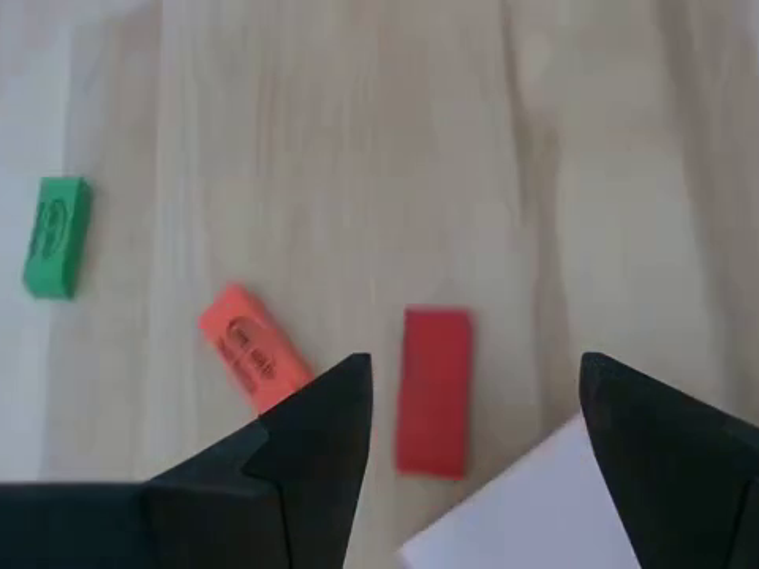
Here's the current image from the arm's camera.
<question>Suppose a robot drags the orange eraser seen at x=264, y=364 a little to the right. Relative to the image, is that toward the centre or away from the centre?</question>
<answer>toward the centre</answer>
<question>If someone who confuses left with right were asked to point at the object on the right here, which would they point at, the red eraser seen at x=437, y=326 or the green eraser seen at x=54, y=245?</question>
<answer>the green eraser</answer>
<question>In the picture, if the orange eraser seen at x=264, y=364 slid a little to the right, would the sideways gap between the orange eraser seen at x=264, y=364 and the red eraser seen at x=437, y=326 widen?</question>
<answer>no</answer>
